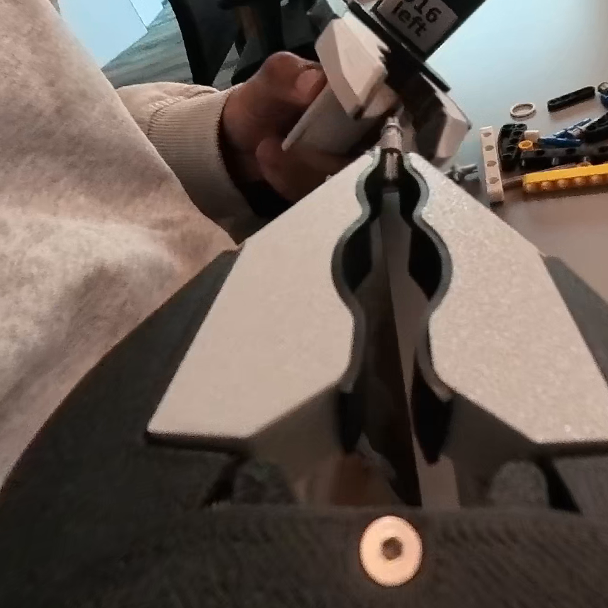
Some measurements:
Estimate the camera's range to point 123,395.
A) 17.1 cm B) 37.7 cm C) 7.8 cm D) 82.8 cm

C) 7.8 cm

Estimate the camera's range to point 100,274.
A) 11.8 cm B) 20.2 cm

B) 20.2 cm

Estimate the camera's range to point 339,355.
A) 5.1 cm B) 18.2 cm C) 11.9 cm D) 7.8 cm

D) 7.8 cm

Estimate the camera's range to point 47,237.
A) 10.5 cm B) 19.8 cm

B) 19.8 cm

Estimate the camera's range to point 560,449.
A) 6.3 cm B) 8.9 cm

A) 6.3 cm

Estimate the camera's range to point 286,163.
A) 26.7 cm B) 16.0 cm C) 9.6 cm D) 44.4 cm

A) 26.7 cm

